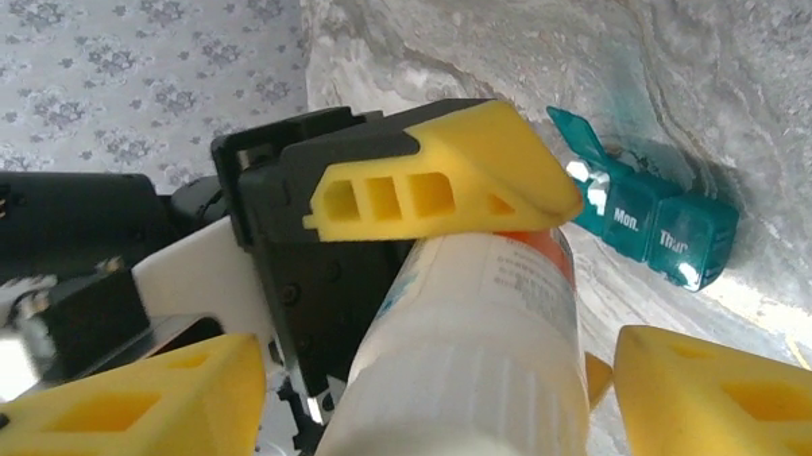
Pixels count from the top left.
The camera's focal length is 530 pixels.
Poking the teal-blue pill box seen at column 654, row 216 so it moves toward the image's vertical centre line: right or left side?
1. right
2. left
1
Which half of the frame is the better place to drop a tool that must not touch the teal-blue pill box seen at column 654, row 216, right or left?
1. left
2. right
1
